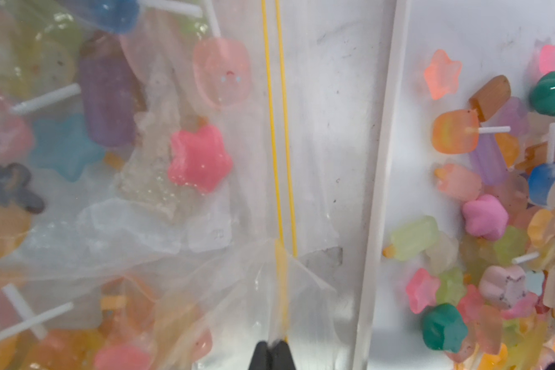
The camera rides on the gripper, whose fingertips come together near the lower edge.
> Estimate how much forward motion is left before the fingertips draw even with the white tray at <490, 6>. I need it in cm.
11.6 cm
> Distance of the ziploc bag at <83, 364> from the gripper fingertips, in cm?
6.4 cm
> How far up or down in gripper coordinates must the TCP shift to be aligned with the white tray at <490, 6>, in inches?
4.2 in up
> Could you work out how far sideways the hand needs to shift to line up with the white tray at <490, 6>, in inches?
4.6 in to the right
